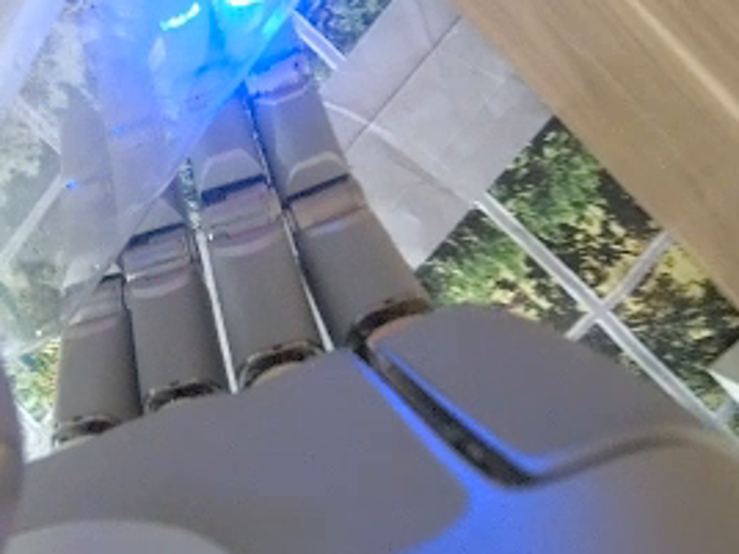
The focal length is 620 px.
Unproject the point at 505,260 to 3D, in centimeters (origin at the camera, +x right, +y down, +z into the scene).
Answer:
(9.9, -1.3, 56.0)

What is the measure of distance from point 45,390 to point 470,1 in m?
0.448

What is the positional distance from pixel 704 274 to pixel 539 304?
129 millimetres

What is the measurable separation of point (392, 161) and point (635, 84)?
0.538 ft

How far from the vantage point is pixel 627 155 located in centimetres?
52.4

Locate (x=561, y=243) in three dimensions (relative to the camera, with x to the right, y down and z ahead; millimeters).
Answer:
(140, -25, 569)

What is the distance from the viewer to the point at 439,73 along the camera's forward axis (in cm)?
53.2

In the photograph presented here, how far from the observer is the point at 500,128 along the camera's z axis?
0.548 m

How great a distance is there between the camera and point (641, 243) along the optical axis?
58.7 centimetres

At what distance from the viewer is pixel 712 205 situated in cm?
49.7

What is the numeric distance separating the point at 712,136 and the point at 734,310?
0.762 ft

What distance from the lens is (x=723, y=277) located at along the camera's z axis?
0.580 m

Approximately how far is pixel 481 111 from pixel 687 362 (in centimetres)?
25.1

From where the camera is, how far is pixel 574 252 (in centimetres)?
57.3

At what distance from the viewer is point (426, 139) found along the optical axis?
536mm

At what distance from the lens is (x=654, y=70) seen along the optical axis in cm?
41.4

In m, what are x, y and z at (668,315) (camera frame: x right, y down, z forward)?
(0.221, 0.027, 0.602)
